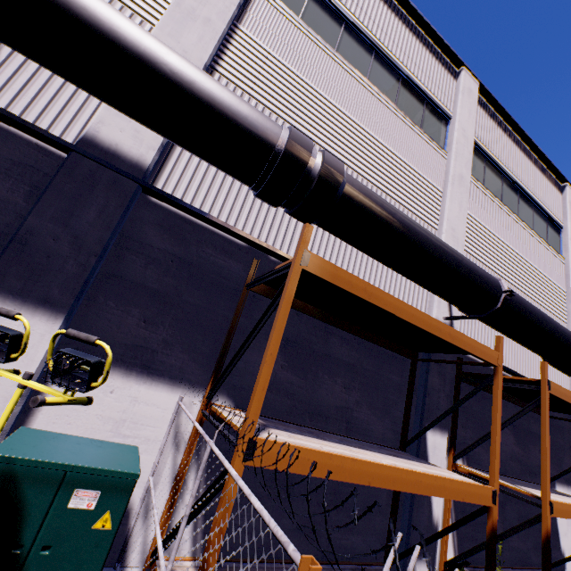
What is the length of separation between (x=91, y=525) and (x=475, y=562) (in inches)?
343

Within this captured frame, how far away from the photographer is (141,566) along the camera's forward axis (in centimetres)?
385

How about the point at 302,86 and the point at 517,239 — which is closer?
the point at 302,86

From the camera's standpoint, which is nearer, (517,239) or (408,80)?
(408,80)

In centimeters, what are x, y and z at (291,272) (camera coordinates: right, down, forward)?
(7, -16, 347)

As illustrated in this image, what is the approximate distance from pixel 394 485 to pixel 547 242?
43.8ft

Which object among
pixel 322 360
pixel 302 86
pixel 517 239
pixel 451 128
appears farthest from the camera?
pixel 517 239

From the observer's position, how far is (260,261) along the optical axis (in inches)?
214

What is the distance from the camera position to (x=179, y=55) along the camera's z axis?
3.67 metres

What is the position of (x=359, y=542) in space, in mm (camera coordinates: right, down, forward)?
(1423, 4899, 5453)

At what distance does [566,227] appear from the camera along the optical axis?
41.5ft

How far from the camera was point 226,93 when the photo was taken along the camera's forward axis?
384cm

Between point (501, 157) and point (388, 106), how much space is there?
6.12 m

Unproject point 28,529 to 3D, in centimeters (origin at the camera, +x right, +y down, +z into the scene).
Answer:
(-230, 219, 256)

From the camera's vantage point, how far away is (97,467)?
2.84 m

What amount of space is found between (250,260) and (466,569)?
27.3 ft

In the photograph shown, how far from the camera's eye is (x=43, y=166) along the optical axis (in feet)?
13.3

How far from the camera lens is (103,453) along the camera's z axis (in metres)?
3.20

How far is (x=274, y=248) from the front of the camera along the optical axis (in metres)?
5.32

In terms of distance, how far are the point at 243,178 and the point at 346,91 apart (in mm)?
5051

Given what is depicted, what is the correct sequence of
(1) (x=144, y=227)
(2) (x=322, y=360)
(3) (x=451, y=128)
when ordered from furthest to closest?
(3) (x=451, y=128), (2) (x=322, y=360), (1) (x=144, y=227)

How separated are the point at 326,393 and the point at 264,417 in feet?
4.68
